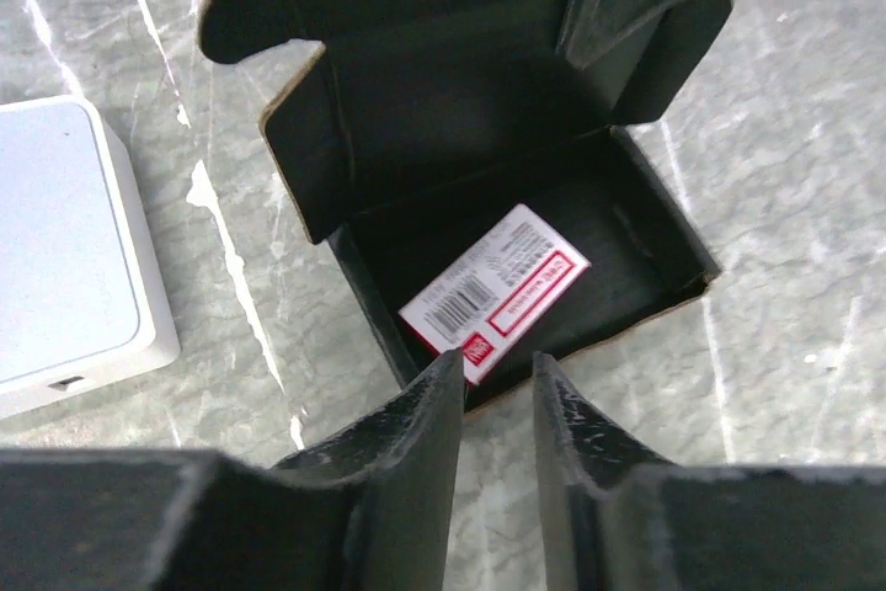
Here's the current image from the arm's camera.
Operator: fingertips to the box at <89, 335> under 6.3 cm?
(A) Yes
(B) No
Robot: B
